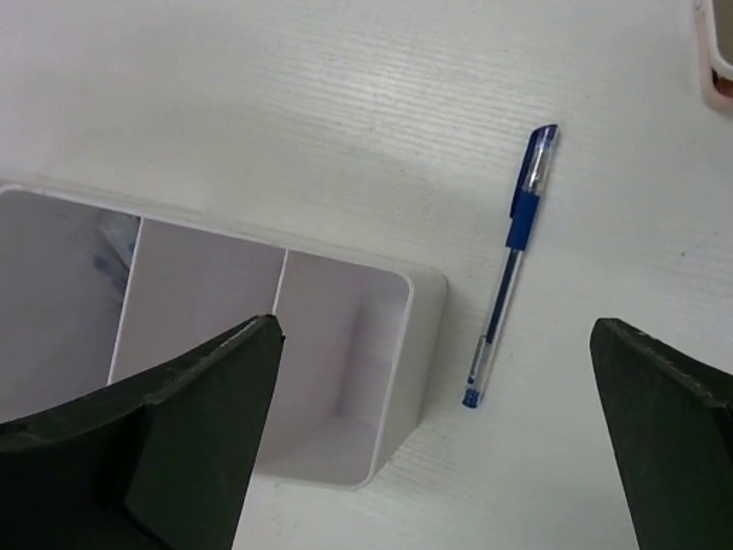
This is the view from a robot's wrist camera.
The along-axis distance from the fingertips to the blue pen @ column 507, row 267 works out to 99 mm.
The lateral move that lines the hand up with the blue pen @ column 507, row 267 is 37 mm right.
